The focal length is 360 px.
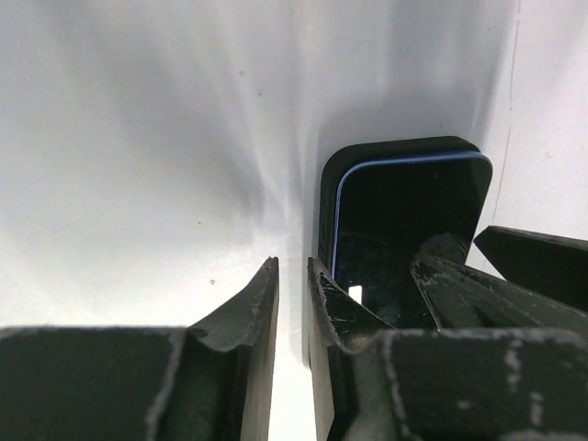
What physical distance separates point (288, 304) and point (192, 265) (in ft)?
0.183

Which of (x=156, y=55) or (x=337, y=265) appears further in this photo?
(x=337, y=265)

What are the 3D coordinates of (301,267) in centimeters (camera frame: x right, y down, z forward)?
(0.2, 2.2, 17.6)

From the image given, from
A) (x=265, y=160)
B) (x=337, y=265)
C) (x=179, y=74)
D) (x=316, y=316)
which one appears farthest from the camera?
(x=337, y=265)

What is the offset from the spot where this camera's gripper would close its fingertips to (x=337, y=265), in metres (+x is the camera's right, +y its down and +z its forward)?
(0.020, 0.001, 0.012)

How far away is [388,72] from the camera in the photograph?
5.39 inches

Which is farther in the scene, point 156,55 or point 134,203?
point 134,203

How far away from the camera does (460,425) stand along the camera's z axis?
0.095 ft

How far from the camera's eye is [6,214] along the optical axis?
0.405ft

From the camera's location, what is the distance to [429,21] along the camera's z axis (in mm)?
131

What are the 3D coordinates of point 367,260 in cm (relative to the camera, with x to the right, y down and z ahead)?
(3.2, 1.7, 16.5)

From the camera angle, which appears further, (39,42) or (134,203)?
(134,203)

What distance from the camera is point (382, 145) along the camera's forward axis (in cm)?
14.9

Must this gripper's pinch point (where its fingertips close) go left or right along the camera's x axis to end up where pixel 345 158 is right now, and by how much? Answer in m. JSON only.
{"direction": "right", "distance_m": 0.021}

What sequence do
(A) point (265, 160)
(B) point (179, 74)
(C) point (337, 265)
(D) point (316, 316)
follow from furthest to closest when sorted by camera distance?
(C) point (337, 265)
(A) point (265, 160)
(B) point (179, 74)
(D) point (316, 316)

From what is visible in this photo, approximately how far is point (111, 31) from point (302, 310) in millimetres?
147

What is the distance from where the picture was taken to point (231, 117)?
12.9 centimetres

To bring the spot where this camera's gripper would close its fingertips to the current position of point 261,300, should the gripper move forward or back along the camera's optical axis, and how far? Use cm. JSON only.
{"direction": "back", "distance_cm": 5.2}

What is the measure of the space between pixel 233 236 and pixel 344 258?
50 mm

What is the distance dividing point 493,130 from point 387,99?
0.061 m

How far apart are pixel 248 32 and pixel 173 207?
69mm

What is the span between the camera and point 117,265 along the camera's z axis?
146 mm

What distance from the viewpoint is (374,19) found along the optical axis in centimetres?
12.5

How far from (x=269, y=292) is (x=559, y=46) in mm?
162

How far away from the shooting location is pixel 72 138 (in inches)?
4.60

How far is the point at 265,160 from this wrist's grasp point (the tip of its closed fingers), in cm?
4.5

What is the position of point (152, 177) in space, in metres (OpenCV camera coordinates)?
(-0.053, -0.017, 0.132)
